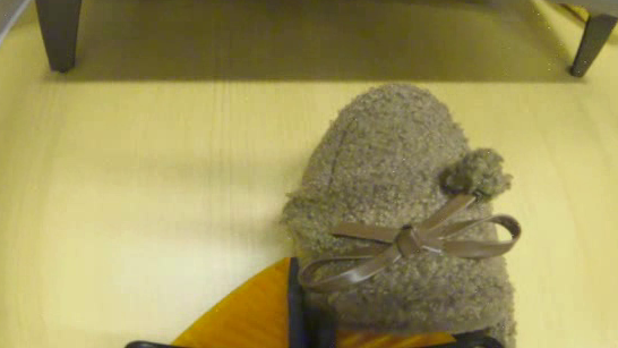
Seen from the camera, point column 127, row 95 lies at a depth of 8.4 inches.
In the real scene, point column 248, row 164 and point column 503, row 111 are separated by 7.5 inches, point to point.
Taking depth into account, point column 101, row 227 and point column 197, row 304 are 2.8 inches apart.
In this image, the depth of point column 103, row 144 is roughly 7.8 inches.
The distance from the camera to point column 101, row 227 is 7.1 inches.
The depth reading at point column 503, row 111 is 9.6 inches.
